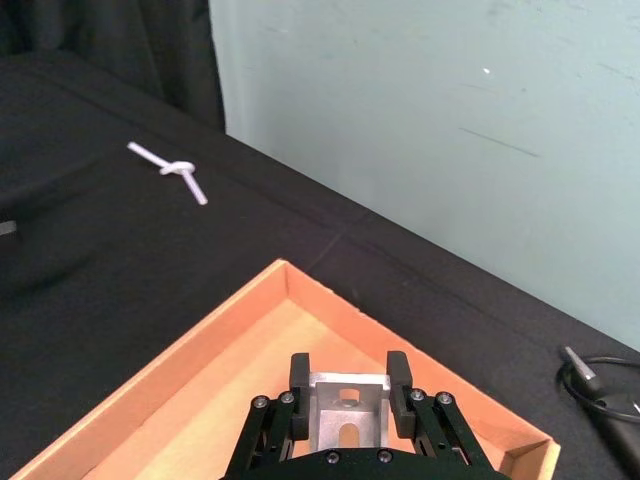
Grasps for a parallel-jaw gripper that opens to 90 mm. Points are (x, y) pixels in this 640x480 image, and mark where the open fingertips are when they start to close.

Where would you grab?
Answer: [[155, 186], [202, 162]]

